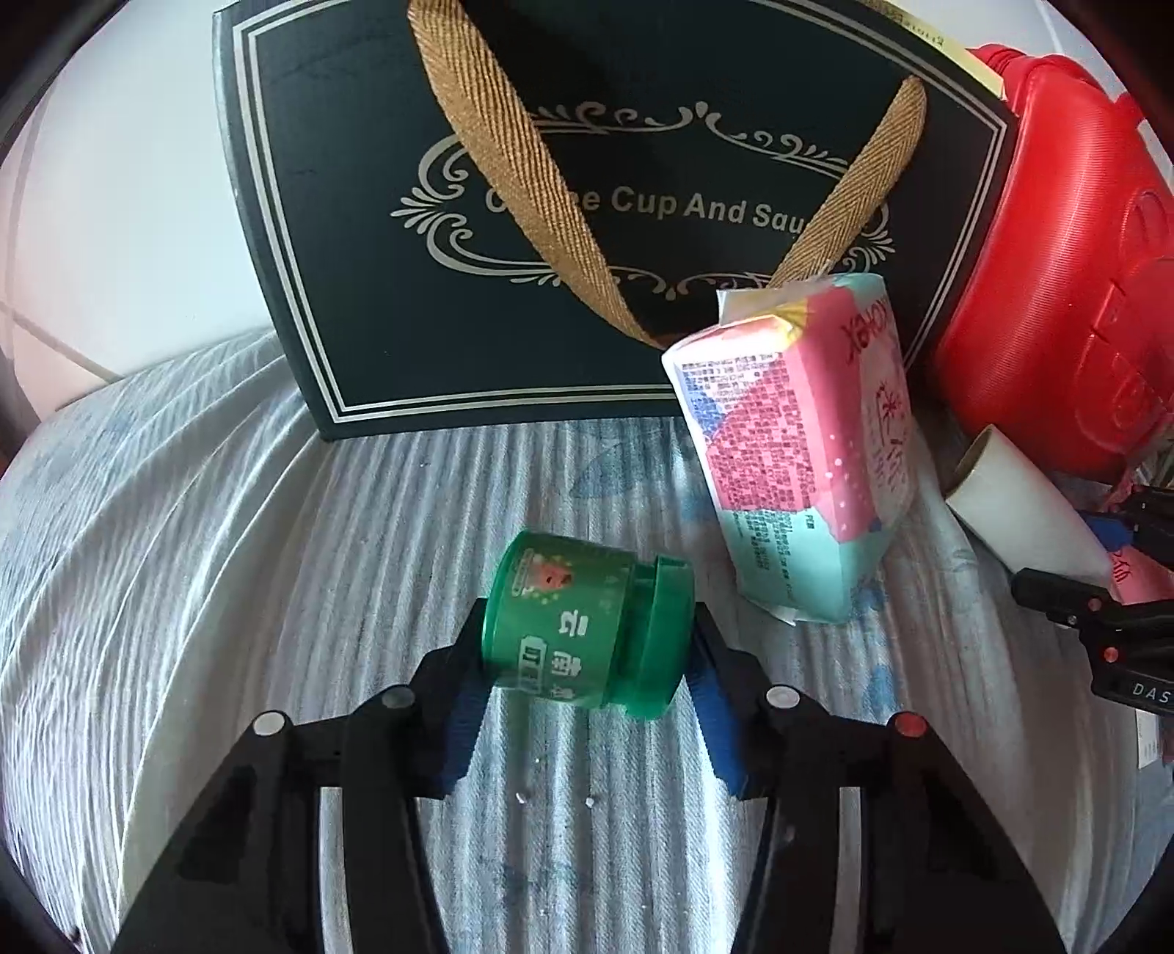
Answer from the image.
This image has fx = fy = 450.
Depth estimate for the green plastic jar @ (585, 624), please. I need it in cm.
Looks like 9.1 cm.
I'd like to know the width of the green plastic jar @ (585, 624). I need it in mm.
Around 45 mm, I'd say.
